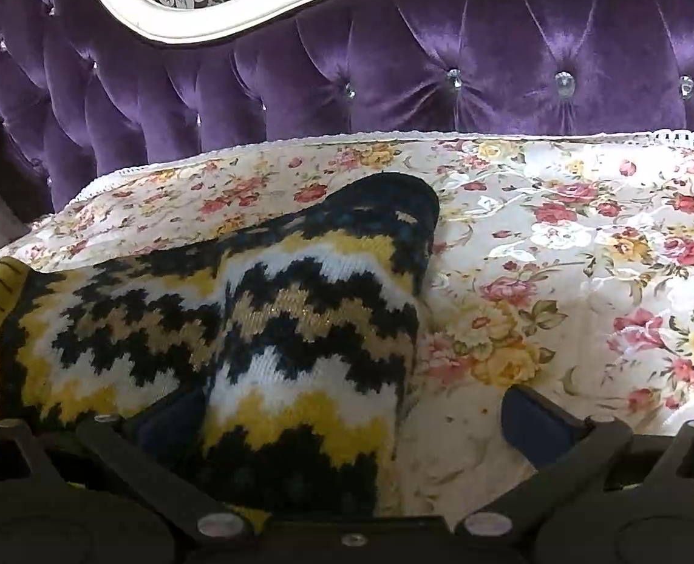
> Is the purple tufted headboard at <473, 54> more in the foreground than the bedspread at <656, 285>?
No.
